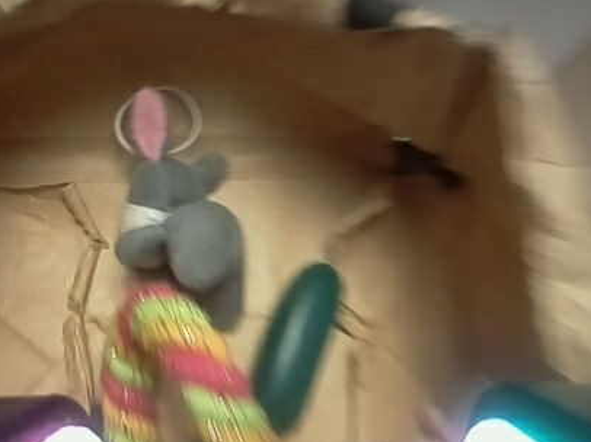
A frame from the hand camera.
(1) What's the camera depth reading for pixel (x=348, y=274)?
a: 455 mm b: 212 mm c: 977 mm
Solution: b
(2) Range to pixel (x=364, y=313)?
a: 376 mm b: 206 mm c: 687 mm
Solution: b
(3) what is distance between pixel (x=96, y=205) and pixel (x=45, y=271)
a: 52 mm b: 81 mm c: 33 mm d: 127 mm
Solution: c
